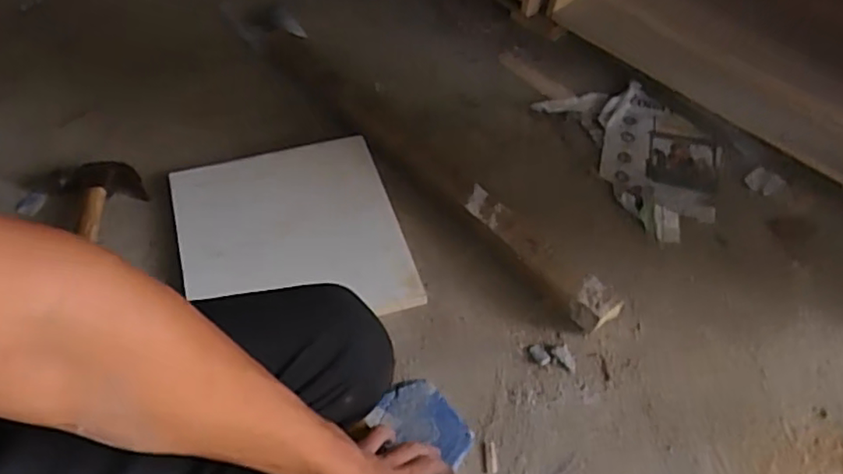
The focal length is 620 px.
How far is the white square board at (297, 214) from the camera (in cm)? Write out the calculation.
Endpoints: (175, 225), (400, 225)
Actual span ≈ 29.4 cm
Apparent span = 400 - 175 = 225 px
Distance from the camera = focal length * actual span / apparent span = 620 * 29.4 / 225 = 81.0 cm
